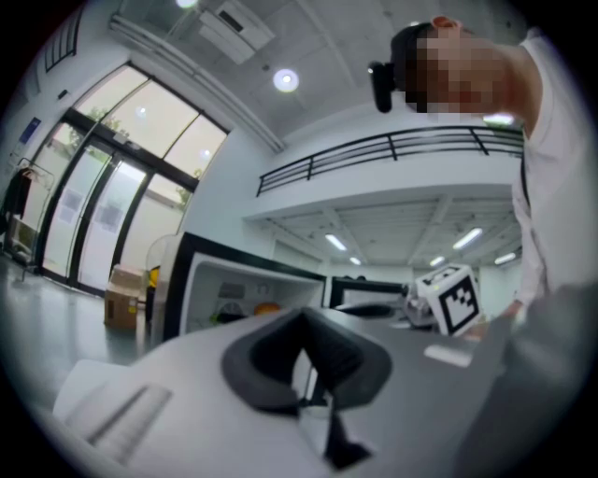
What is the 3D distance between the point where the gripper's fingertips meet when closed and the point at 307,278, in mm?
265

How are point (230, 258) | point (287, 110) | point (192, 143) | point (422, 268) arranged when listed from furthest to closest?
point (422, 268) → point (287, 110) → point (192, 143) → point (230, 258)

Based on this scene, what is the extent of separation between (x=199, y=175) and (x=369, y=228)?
13.245 ft

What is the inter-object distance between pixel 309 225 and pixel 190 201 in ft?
9.12

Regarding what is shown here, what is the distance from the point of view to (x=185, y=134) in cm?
213.4

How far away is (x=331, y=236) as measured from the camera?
3.27m

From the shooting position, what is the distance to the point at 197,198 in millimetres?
2358

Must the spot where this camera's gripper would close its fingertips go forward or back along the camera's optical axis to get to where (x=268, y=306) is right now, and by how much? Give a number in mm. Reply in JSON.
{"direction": "forward", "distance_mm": 291}

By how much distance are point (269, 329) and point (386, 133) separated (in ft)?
9.88

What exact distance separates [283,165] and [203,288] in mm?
3559

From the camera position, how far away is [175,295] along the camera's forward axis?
13.1 cm

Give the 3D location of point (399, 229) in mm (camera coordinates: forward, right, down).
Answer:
(2864, 2299, -211)

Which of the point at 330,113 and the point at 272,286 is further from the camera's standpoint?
the point at 330,113

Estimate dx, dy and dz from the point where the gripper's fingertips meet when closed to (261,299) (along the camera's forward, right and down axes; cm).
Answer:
(36.9, -14.9, 16.9)

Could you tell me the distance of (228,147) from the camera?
2.84m

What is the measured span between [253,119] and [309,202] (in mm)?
2962

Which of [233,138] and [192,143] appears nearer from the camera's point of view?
[192,143]

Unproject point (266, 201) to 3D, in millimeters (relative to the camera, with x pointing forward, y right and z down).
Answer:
(2872, -700, -785)

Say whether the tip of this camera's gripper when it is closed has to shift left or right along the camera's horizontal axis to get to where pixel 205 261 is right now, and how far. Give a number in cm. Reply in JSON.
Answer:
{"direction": "left", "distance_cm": 13.8}

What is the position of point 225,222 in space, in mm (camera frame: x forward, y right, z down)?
(2805, -1592, -336)

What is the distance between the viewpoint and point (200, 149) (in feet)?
8.12

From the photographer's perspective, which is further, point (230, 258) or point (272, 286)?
point (272, 286)

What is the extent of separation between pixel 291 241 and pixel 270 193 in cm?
180.0

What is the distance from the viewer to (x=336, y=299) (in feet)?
1.30

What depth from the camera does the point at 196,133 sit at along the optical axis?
2.33 m

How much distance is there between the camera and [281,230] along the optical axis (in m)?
4.03

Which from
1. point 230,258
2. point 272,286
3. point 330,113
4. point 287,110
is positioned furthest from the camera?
point 287,110
